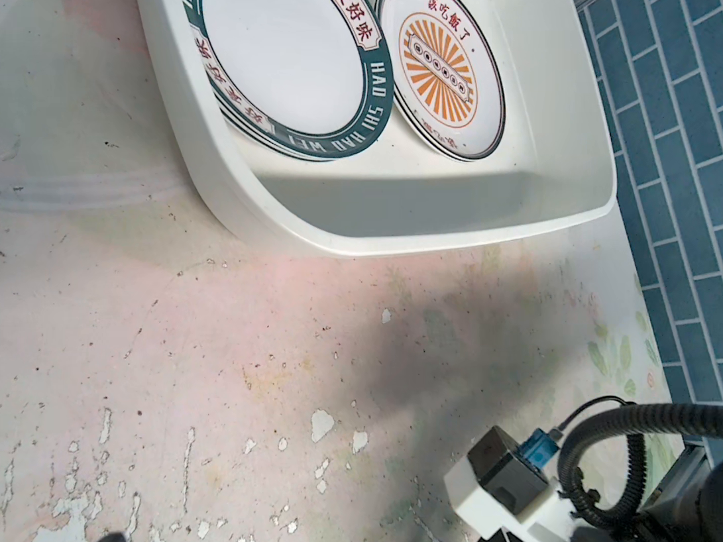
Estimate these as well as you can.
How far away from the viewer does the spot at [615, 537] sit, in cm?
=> Maybe 25.9 cm.
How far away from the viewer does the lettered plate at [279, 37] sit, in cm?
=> Maybe 32.1 cm.
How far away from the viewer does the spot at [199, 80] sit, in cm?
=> Maybe 20.0 cm.
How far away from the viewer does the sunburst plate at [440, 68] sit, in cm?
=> Maybe 44.3 cm.
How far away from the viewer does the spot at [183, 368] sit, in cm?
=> Maybe 25.4 cm.
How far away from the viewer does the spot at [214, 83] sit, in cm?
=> Maybe 26.6 cm.
